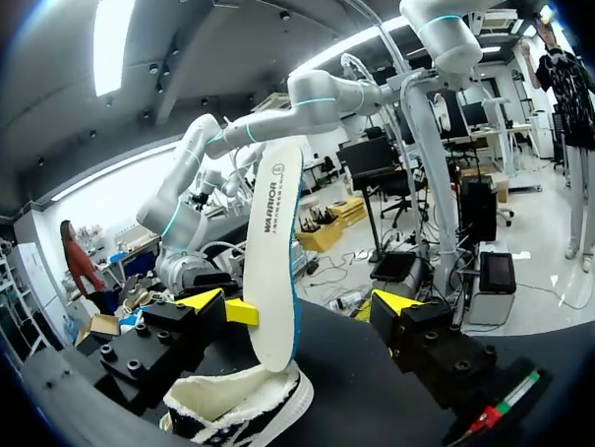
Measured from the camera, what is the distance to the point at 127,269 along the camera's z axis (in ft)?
9.59

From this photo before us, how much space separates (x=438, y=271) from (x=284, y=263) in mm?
1093

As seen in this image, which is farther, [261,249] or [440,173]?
[440,173]

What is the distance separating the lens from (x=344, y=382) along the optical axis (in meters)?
0.20

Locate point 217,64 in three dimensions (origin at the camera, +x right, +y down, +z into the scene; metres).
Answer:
(-1.472, -2.901, 2.782)

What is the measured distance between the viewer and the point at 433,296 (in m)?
0.92

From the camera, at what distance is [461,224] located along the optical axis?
992 mm

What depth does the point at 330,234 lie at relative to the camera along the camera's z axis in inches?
94.87

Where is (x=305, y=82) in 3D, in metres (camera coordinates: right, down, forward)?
(0.020, -0.366, 0.450)

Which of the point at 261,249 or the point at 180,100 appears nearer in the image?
the point at 261,249

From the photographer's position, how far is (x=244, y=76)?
3592 millimetres

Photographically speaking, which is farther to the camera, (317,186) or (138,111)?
(317,186)

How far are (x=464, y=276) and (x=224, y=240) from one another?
1425mm

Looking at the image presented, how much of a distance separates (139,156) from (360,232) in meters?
4.44

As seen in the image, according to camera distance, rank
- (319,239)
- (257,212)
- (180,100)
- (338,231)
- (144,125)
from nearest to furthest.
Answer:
(257,212) < (319,239) < (338,231) < (144,125) < (180,100)

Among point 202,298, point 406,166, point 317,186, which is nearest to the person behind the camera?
point 202,298

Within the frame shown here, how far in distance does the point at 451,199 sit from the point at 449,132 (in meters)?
0.30

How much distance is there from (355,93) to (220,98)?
501.7cm

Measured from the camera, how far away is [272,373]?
0.22 metres

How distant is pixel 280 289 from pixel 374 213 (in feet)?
9.49

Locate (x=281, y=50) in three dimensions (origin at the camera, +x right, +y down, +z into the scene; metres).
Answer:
(-0.314, -3.340, 2.999)

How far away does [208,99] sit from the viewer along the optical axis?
402.4 cm

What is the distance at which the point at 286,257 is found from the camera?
184 millimetres
